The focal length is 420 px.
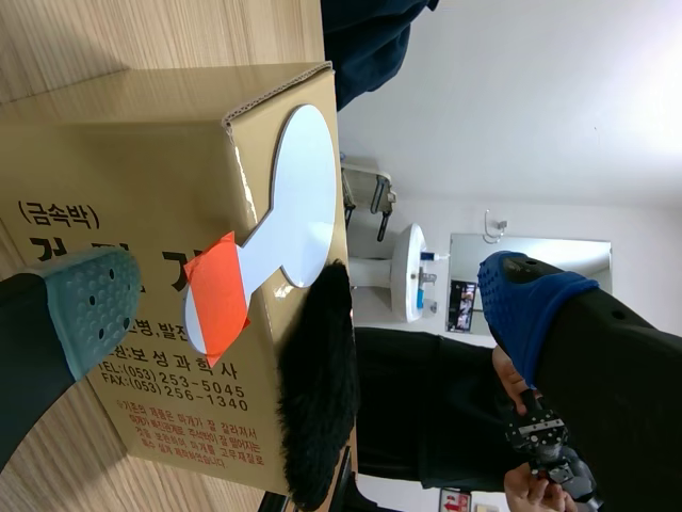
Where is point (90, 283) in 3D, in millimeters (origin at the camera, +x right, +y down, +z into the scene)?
(-56, 6, 90)

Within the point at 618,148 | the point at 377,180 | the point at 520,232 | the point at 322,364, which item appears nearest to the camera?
the point at 322,364

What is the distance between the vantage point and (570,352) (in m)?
0.08

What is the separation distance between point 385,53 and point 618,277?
2.15 m

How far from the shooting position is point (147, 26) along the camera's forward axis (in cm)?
21.3

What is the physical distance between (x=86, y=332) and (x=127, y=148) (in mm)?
53

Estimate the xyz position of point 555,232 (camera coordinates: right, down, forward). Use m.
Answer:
(1.174, -0.123, 2.337)

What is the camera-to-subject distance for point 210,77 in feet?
0.55

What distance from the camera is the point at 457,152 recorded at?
1932 mm

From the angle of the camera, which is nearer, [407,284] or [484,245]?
[407,284]

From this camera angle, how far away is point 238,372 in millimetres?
156

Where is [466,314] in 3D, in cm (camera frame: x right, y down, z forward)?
(71.5, 36.4, 251.3)

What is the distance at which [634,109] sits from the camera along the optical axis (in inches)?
56.29

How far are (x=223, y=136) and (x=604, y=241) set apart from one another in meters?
2.58

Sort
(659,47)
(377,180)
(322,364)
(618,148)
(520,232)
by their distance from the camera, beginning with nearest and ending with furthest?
(322,364), (659,47), (618,148), (377,180), (520,232)

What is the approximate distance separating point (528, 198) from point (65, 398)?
245.7 centimetres

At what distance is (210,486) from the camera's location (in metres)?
0.30

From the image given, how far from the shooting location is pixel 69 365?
86 mm

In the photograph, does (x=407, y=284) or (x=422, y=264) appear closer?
(x=407, y=284)

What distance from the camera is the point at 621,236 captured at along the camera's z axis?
2.22m

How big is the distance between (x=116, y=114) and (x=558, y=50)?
143.4 centimetres

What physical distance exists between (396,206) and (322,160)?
8.184ft

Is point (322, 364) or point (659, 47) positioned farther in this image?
point (659, 47)
